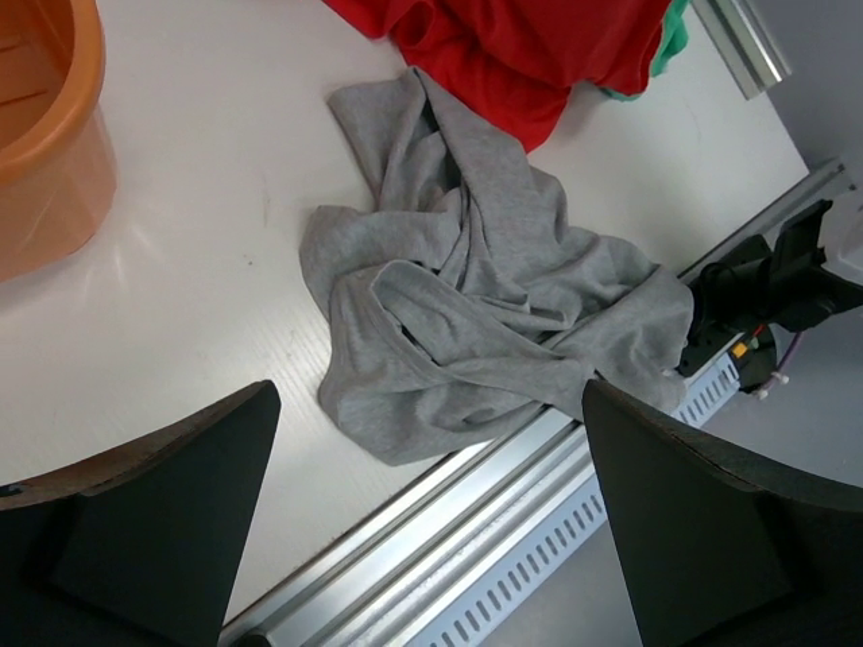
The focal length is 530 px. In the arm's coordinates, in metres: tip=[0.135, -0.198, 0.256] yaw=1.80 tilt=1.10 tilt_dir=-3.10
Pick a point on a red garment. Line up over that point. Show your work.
Red garment: pixel (510, 57)
Going straight down, the gripper lands at: (313, 416)
Gap right in the image ≈ 0.145 m
Gap up in the image ≈ 0.300 m
Image right, in the arm's axes = (cos(yaw), sin(yaw)) = (cos(1.80), sin(1.80)) = (-0.227, 0.974)
Image up, in the arm's axes = (-sin(yaw), cos(yaw)) = (-0.974, -0.227)
Move = gap right × image right + gap up × image up = 0.145 × (-0.227, 0.974) + 0.300 × (-0.974, -0.227) = (-0.325, 0.073) m
New position = tip + move = (0.135, -0.198) + (-0.325, 0.073) = (-0.190, -0.125) m
Length of the move = √((-0.325)² + 0.073²) = 0.333 m
Lined up to begin with (within 0.02 m)? 0.333 ≥ 0.02, so no
